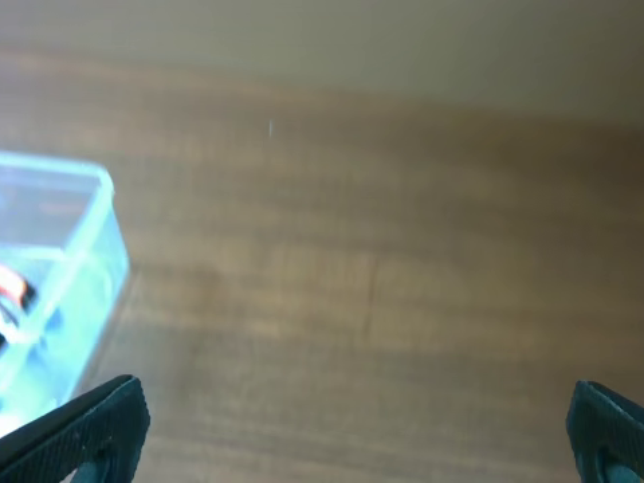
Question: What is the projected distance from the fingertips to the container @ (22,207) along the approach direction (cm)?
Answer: roughly 24.8 centimetres

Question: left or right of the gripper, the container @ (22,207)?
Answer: left

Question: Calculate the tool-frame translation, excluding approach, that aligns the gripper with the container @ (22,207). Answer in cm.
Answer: left by 26.7 centimetres, down by 4.7 centimetres

